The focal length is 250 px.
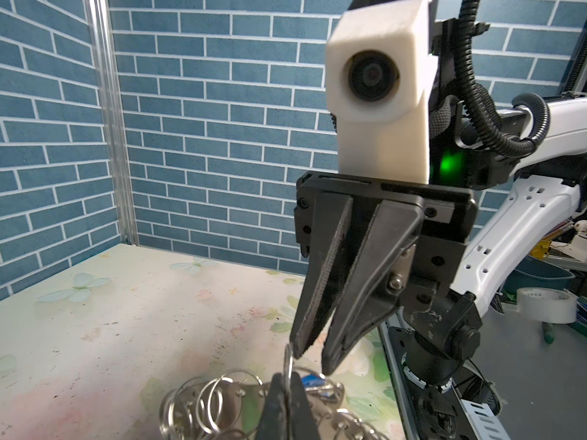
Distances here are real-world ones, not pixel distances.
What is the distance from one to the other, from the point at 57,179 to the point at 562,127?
0.840m

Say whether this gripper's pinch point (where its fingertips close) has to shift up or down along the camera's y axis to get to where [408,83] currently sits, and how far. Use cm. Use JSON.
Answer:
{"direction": "up", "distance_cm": 10.2}

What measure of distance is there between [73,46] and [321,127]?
57.6 centimetres

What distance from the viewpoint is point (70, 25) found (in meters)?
0.552

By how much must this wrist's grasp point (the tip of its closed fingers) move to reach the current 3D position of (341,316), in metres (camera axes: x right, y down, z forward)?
(0.026, -0.018, 0.020)

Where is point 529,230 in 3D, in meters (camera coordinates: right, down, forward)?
(0.304, 0.013, 0.332)

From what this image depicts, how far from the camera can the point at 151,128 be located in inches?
26.09

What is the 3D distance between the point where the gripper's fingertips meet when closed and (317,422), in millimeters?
265

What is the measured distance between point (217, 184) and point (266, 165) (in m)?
0.149

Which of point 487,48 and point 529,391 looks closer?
point 529,391

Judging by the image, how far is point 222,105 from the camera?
620 mm

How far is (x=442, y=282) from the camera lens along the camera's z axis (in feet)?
0.421

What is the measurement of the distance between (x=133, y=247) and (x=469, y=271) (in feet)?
2.525

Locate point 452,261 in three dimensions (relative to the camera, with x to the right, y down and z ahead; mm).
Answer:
(78, 19, 123)

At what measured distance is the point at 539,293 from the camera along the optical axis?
1.937ft

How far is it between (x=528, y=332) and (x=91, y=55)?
1.153 m

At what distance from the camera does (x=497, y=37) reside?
1.699ft

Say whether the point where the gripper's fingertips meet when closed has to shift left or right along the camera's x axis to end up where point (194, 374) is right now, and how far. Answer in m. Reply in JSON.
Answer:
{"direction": "left", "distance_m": 0.142}

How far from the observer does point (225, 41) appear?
1.905 feet

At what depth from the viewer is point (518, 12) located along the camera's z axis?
0.504 m

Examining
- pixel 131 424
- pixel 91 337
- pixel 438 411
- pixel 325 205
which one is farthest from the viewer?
pixel 91 337

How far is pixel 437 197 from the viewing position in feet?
0.418

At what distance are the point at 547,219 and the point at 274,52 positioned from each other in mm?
556

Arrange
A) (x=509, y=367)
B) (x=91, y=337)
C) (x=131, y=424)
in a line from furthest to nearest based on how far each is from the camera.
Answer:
(x=509, y=367)
(x=91, y=337)
(x=131, y=424)

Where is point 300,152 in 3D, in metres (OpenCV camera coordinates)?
(0.015, -0.151, 0.620)

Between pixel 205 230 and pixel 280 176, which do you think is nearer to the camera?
pixel 280 176

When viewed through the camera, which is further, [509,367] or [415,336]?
[509,367]
